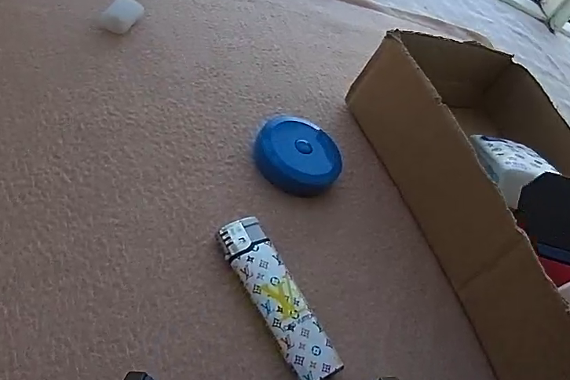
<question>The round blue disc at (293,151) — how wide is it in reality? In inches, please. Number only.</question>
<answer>1.9</answer>
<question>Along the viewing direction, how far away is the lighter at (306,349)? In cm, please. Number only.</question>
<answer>20.2</answer>
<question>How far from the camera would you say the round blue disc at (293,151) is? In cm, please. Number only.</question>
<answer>25.6</answer>
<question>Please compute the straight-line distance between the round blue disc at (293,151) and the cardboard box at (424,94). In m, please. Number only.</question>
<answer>0.084</answer>
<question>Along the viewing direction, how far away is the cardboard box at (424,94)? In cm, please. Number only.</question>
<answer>25.4</answer>
